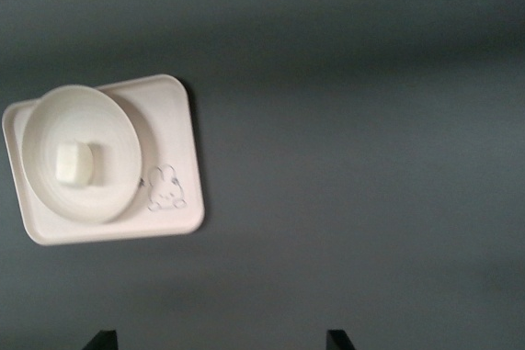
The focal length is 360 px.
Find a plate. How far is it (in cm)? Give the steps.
Pixel: (74, 114)
Endpoints: (81, 85), (81, 221)
Apparent size = 221 - 85 = 136 px
Physical size ≈ 19.9 cm
Depth = focal length × physical size / apparent size = 360 × 19.9 / 136 = 52.7 cm
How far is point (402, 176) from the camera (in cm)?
44.4
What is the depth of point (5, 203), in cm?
57.1
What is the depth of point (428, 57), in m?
0.42
